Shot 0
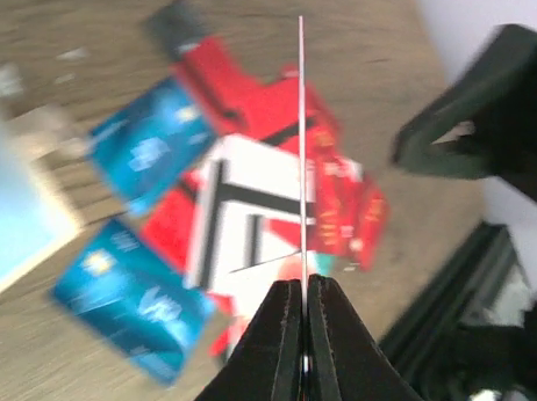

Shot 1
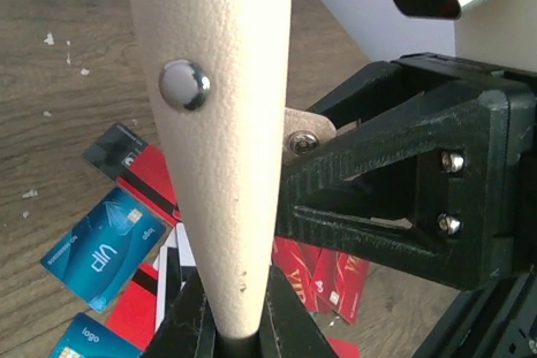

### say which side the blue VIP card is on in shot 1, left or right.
left

